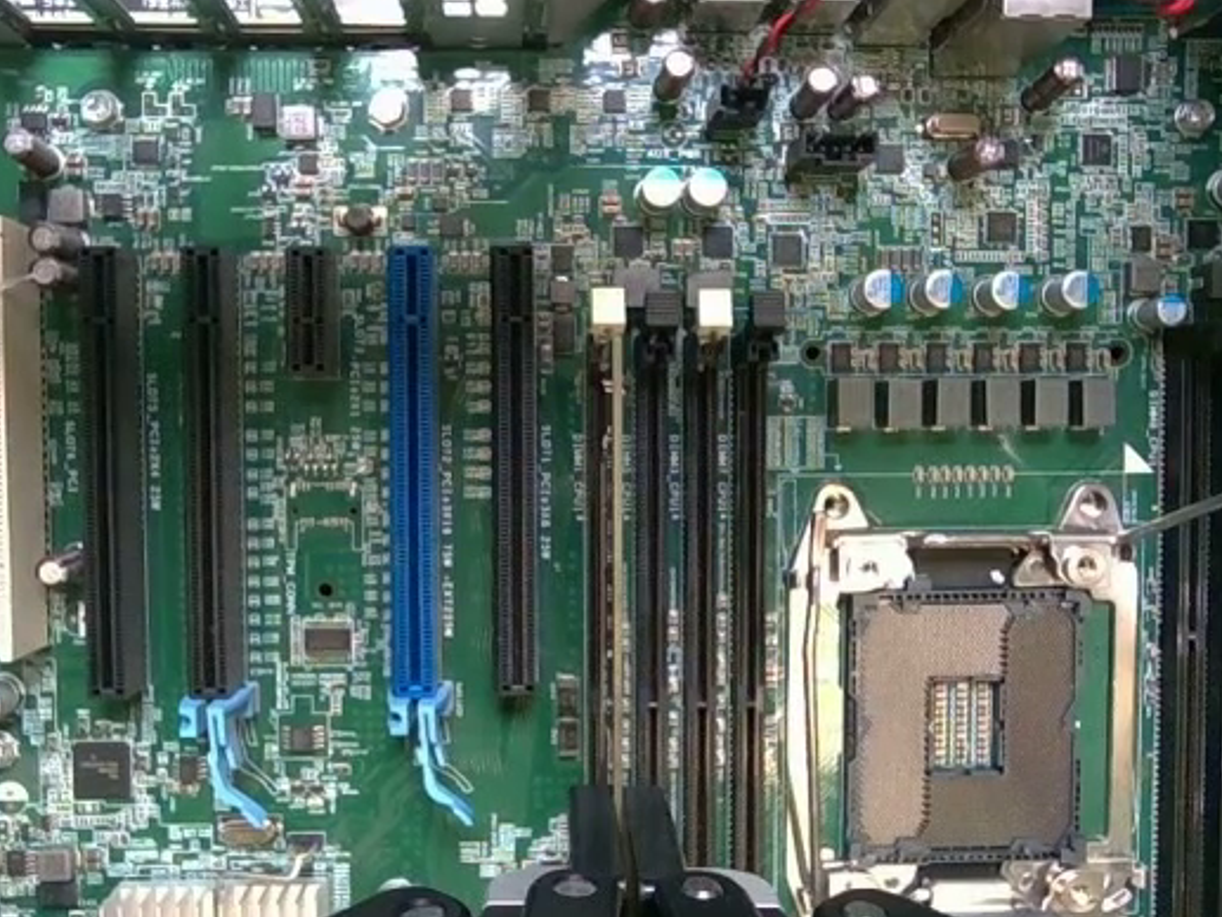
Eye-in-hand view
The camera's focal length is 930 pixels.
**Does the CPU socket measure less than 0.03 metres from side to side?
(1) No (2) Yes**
(1)

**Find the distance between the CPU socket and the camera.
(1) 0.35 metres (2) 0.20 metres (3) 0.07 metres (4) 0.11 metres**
(2)

